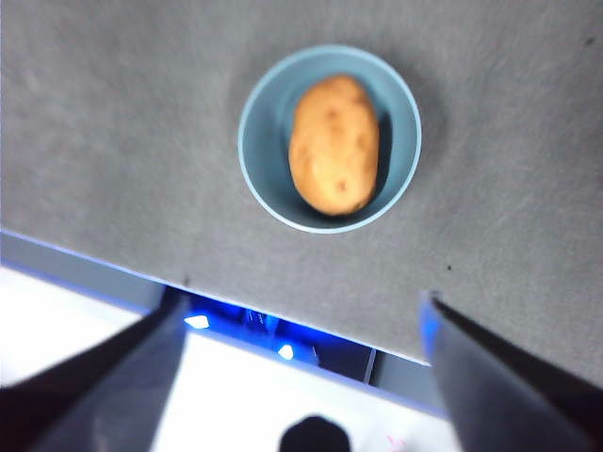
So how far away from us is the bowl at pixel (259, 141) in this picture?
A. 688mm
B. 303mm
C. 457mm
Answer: B. 303mm
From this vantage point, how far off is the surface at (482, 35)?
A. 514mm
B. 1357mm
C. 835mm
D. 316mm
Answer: D. 316mm
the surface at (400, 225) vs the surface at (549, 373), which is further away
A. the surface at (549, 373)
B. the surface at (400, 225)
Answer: B. the surface at (400, 225)
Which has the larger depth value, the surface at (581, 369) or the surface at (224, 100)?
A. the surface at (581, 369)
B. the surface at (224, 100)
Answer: B. the surface at (224, 100)
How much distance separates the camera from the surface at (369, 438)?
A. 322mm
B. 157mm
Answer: A. 322mm
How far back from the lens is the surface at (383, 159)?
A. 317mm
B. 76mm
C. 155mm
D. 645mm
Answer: A. 317mm
